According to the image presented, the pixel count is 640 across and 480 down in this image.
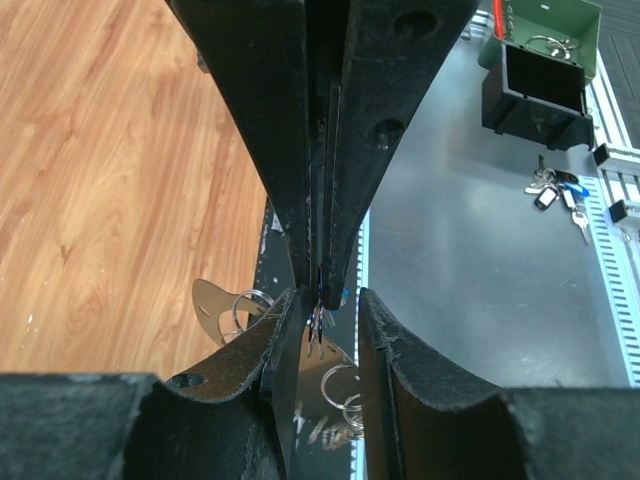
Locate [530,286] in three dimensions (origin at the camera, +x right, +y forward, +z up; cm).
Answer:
(27.4, 55.3, -6.1)

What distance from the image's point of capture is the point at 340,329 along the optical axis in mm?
479

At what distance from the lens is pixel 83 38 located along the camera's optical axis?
0.610m

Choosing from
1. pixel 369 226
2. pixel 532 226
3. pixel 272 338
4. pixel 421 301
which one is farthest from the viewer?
pixel 532 226

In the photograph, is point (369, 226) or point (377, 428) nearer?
point (377, 428)

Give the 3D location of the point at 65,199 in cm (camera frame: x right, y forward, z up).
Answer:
(-28.9, 49.6, 4.6)

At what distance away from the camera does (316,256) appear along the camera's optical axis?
137 mm

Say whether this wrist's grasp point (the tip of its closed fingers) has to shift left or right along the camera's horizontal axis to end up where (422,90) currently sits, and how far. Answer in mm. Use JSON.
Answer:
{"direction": "right", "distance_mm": 19}

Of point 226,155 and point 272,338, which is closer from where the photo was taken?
point 272,338

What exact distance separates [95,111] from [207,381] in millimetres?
584

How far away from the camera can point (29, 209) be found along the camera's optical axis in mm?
483

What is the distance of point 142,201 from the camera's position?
513 millimetres

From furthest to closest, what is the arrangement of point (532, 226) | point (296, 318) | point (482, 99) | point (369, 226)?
point (482, 99), point (532, 226), point (369, 226), point (296, 318)

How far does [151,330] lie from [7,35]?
46.3 centimetres

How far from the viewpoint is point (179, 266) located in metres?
0.484

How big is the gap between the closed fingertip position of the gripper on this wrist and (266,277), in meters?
0.352

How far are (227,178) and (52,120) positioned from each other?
22.6 cm

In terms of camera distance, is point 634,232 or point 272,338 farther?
point 634,232

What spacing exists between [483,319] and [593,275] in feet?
0.635

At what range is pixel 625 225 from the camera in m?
0.624

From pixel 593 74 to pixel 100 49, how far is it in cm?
75.8

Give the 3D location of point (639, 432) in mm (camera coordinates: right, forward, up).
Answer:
(24, 31, -14)

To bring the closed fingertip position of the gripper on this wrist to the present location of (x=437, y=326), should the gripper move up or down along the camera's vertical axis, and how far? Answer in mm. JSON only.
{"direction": "down", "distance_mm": 83}

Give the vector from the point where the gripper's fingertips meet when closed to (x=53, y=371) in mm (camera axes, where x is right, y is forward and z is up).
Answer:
(-257, 265, -107)

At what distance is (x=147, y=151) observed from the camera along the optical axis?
54.5 cm

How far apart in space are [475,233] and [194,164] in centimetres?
37.7

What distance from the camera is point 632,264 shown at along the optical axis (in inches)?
23.67
